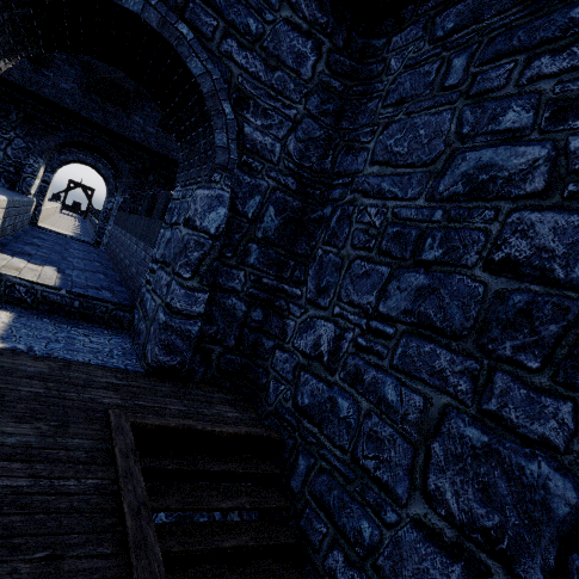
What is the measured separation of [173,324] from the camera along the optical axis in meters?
5.19

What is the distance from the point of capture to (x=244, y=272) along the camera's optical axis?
581cm

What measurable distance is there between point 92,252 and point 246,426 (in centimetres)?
1142

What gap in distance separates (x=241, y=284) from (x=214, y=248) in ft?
2.63

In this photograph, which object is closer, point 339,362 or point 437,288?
point 437,288

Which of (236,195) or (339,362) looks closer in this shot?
(339,362)

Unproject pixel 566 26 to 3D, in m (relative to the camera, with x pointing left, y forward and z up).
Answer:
(-2.34, 3.40, 2.20)

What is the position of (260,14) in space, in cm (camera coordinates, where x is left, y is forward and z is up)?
(37, 525, 355)

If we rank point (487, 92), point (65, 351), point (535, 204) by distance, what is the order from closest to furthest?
point (535, 204) → point (487, 92) → point (65, 351)

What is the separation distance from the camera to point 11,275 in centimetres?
612

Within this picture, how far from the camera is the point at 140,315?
6.47 meters

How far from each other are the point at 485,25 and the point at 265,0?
2759 millimetres

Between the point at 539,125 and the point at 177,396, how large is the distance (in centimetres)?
475

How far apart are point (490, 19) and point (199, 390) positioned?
18.1 ft

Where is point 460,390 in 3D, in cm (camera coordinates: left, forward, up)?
(-142, 312, -85)

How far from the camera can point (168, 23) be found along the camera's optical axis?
15.3 feet

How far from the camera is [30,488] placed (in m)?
2.49

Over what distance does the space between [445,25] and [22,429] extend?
20.0 feet

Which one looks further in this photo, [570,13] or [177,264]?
[177,264]

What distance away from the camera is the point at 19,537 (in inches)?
82.9

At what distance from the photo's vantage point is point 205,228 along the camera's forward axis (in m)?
5.16

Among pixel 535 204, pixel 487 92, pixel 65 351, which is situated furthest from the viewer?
pixel 65 351

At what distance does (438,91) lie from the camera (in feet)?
14.7
